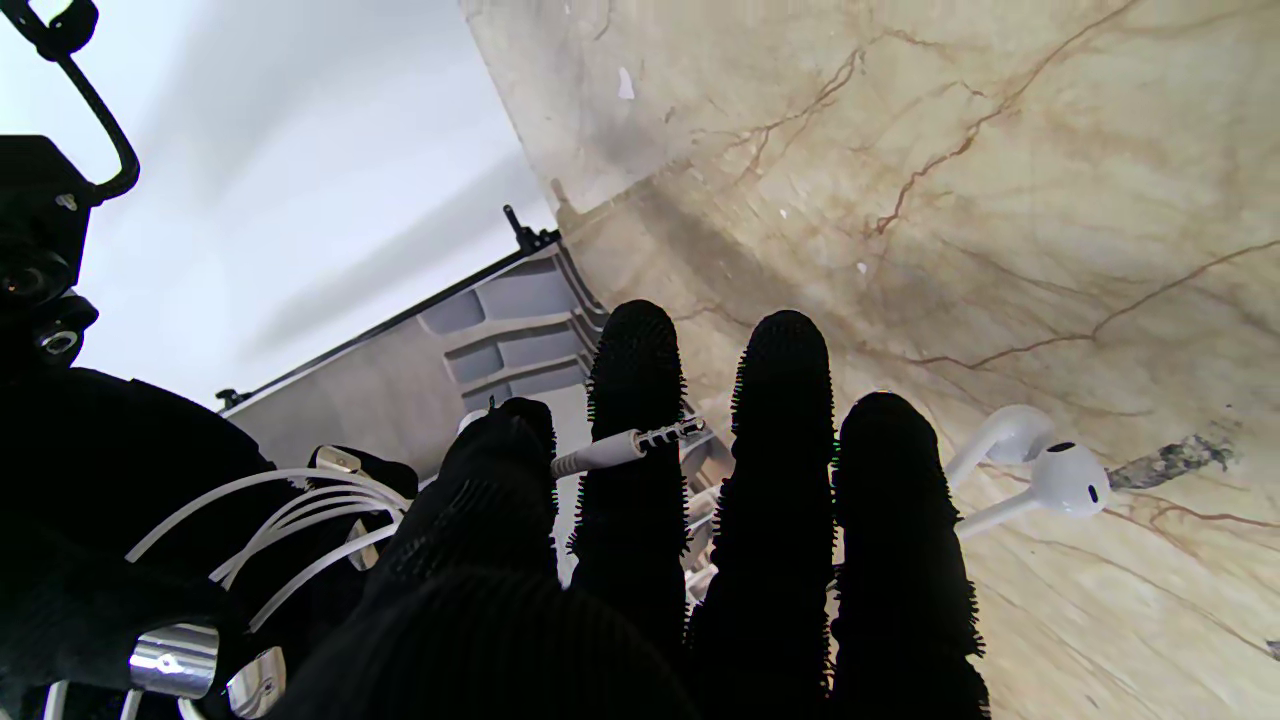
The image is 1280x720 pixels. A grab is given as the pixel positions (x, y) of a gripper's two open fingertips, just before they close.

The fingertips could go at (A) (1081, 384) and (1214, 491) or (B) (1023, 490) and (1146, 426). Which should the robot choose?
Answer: A

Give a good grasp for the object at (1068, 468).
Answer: [[1035, 426], [1124, 502]]

